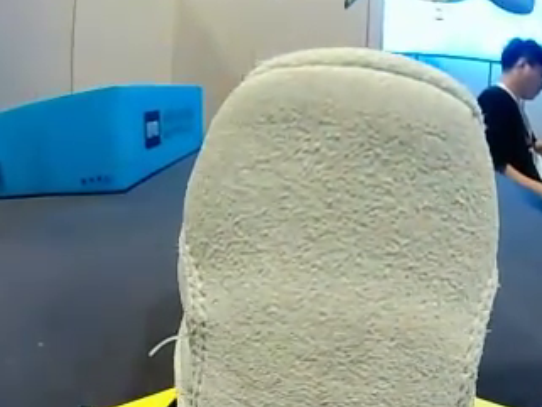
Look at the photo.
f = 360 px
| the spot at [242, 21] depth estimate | 2366 mm |
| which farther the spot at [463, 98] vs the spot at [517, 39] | the spot at [517, 39] |
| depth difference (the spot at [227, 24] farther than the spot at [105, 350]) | 2255 mm |
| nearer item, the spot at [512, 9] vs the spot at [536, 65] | the spot at [512, 9] |
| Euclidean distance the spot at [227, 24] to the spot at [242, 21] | 125 mm |
